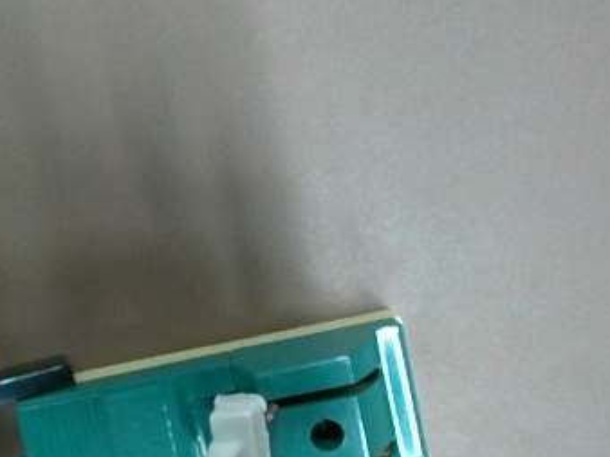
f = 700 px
> The spot at (305, 298) is how far from the camera? Give it in inches.
Around 9.2 inches.
> Tell me the distance from the camera to the spot at (482, 306). Give it in inches.
Around 9.4 inches.
> I'd like to know the distance between the spot at (482, 306) and the spot at (305, 298). Give it in inches.
Around 2.3 inches.
